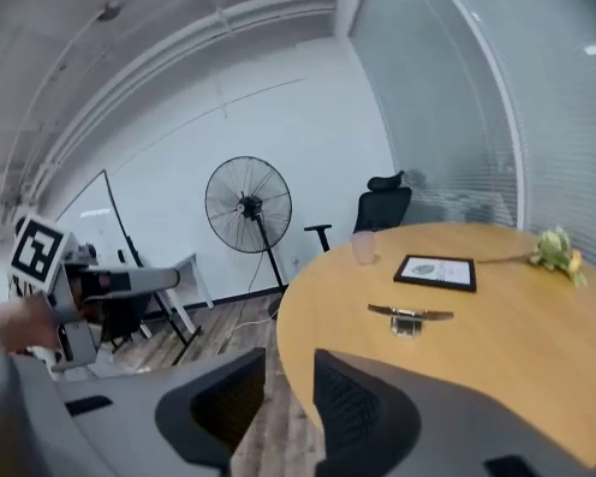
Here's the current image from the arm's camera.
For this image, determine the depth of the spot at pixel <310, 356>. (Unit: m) 0.285
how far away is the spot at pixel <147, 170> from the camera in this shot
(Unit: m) 1.700
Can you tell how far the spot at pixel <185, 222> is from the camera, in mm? 1831
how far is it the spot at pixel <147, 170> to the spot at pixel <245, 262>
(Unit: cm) 163.1
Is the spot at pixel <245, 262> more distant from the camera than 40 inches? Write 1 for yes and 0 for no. 1
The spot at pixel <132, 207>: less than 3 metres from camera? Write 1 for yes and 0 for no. 1
